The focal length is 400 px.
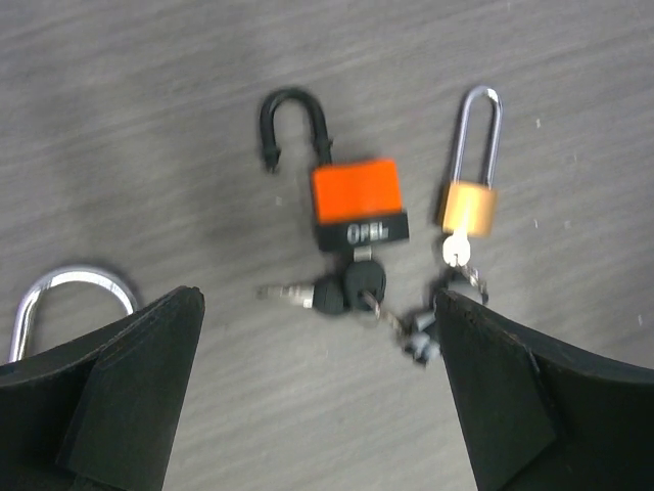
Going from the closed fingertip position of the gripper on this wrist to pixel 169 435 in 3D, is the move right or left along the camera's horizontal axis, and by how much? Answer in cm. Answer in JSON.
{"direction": "left", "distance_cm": 4.4}

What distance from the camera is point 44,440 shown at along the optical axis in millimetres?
65

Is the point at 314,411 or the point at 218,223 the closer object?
the point at 218,223

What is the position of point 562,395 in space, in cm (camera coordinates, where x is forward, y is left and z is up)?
(7.2, -4.3, -2.7)

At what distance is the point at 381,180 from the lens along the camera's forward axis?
0.646 feet

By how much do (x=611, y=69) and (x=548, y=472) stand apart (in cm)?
24.6

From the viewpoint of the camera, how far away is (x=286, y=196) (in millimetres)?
210

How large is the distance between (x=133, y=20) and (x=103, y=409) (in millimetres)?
178

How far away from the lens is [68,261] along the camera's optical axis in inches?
7.71

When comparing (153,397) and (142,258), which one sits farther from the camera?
(142,258)

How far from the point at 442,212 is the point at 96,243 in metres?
0.18

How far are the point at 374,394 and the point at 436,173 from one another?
13.3 cm

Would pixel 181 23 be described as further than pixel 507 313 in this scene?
No

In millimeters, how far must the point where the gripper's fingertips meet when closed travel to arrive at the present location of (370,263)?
64

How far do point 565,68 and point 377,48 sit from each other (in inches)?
4.40

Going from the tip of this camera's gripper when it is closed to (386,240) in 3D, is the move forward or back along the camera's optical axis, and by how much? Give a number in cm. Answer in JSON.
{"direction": "forward", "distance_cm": 5.0}

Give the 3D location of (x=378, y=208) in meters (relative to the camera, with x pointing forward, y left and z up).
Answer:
(0.197, -0.025, 0.019)

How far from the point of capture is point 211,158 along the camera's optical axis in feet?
0.66

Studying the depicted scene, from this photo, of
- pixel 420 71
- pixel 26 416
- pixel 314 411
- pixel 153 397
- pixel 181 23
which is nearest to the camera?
pixel 26 416

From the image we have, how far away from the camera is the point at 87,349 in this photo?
0.288ft

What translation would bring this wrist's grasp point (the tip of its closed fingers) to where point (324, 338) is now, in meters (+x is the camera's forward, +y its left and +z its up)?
(0.077, -0.001, -0.033)

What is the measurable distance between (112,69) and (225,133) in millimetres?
58

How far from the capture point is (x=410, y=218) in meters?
0.22

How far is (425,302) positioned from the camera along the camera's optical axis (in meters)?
0.23

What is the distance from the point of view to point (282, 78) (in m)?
0.20

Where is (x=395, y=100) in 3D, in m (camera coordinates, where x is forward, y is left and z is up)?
(0.212, -0.036, 0.078)

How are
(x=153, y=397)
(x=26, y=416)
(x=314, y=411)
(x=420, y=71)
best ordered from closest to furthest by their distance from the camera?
(x=26, y=416)
(x=153, y=397)
(x=420, y=71)
(x=314, y=411)
